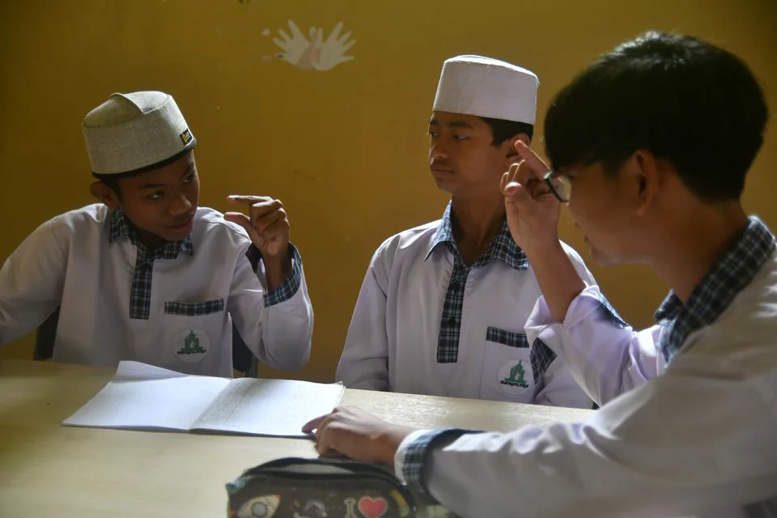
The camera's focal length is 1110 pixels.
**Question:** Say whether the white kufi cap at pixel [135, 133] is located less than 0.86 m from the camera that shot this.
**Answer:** no

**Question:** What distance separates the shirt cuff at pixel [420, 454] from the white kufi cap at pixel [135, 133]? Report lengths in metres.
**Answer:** roughly 0.93 m

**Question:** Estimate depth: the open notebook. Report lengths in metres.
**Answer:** roughly 1.77 m

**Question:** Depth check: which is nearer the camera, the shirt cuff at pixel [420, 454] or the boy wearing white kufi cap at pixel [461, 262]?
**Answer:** the shirt cuff

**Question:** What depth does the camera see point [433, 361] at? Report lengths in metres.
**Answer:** roughly 2.12 m

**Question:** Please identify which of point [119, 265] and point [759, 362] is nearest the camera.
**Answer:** point [759, 362]

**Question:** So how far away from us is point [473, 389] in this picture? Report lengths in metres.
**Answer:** roughly 2.10 m

